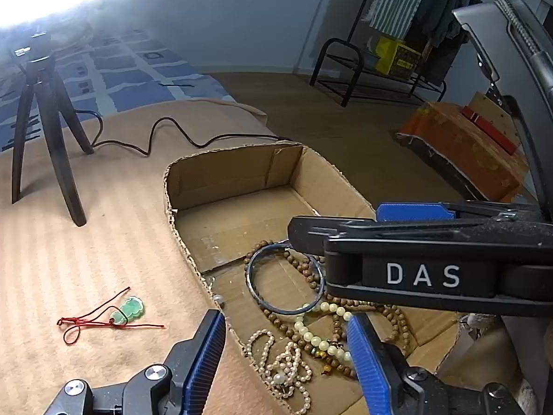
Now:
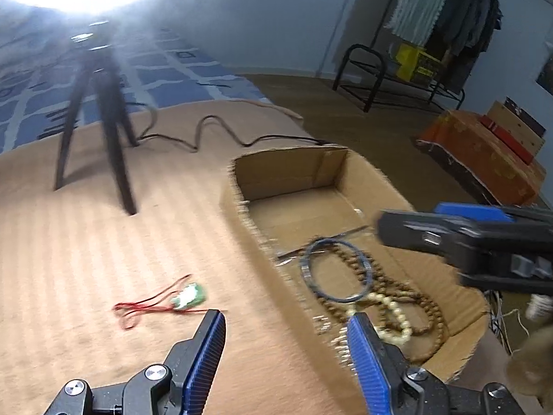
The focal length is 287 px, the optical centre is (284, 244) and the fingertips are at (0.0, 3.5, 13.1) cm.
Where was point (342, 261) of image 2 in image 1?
[293, 267]
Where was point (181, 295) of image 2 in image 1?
[121, 309]
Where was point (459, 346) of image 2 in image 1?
[428, 357]
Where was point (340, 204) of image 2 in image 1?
[296, 204]
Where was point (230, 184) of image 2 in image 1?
[164, 191]
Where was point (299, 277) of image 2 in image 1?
[244, 286]
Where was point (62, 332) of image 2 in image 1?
[12, 348]
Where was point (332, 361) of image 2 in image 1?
[263, 384]
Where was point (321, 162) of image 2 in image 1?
[271, 160]
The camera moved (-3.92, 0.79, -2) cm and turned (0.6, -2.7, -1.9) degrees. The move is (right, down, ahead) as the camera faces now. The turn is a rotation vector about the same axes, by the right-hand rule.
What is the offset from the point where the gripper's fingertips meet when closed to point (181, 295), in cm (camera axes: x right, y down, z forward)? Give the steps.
Same point in image 1: (121, 309)
Lens distortion: too large to triangulate
Depth ≈ 22.9 cm
Right of the camera ≈ -8.7 cm
Down from the camera ≈ 4.3 cm
Offset = (right, down, depth) − fingertips = (-8.7, 4.3, 22.9) − (0.0, 3.5, 13.1) = (-8.7, 0.8, 9.8) cm
Between the fingers? no
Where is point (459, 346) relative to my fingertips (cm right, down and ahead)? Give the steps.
Same point in image 1: (428, 357)
Lens distortion: too large to triangulate
Depth ≈ 21.8 cm
Right of the camera ≈ 16.3 cm
Down from the camera ≈ 9.4 cm
Offset = (right, down, depth) − fingertips = (16.3, 9.4, 21.8) − (0.0, 3.5, 13.1) = (16.3, 5.9, 8.7) cm
Between the fingers? no
